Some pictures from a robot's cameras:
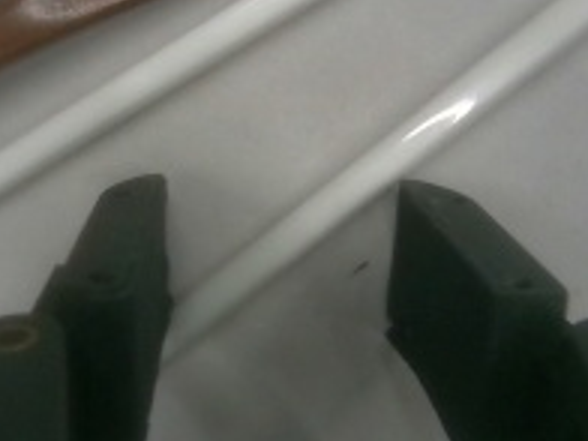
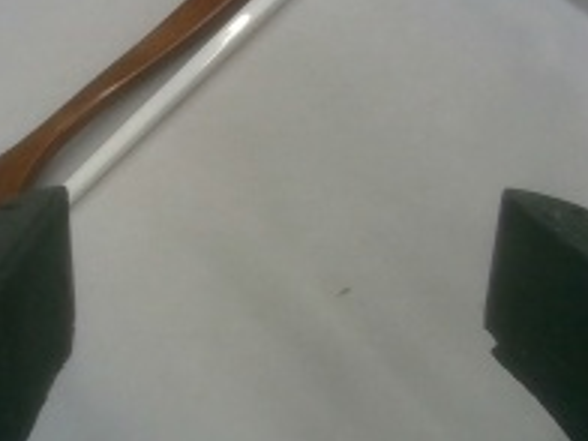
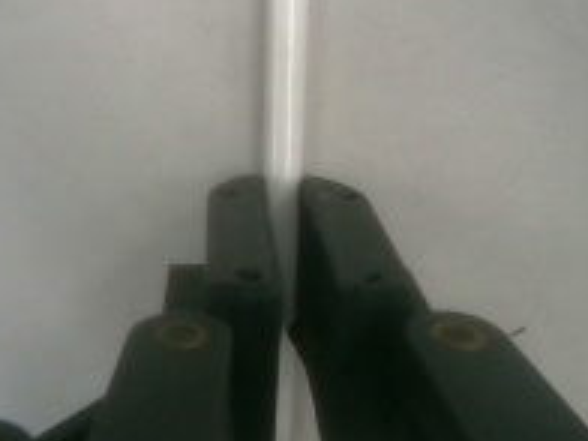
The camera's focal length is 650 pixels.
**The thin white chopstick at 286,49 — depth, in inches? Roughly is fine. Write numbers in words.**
four inches

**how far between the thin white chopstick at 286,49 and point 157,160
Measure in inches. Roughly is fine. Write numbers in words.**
one inch

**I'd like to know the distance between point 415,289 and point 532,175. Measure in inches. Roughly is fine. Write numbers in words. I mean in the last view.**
two inches

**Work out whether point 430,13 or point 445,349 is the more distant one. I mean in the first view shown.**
point 430,13

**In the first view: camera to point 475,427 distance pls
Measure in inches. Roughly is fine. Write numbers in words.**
three inches

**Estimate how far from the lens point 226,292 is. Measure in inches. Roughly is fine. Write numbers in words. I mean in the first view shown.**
four inches

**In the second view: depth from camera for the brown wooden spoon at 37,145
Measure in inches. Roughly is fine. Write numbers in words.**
seven inches

